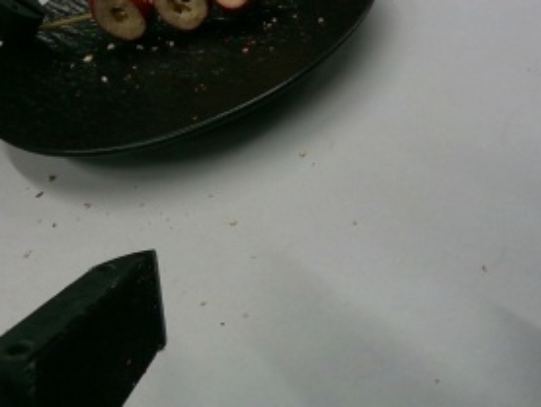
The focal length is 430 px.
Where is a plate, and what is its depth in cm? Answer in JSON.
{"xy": [88, 94], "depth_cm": 20.6}
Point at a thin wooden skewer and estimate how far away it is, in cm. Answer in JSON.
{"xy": [67, 22], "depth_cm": 24.8}
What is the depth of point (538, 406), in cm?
10.1
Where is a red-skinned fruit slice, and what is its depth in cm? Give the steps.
Pixel: (125, 28)
Opposite edges: (94, 19), (147, 19)
Size in the image = 147 - 94 = 53 px
Physical size ≈ 2.7 cm
Depth = focal length · physical size / size in the image = 430 · 2.7 / 53 = 21.9 cm
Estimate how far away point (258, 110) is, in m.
0.190
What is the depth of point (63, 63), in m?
0.229
